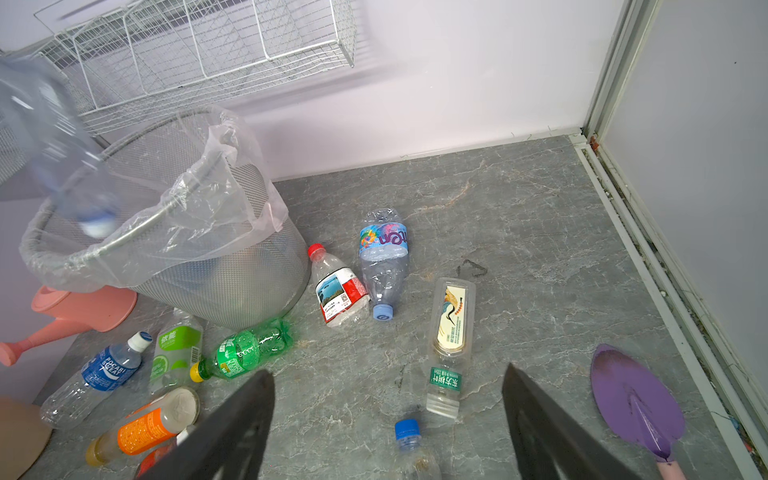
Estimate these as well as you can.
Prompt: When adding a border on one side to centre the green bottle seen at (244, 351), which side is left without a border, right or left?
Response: right

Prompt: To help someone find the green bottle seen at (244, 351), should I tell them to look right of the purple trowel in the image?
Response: no

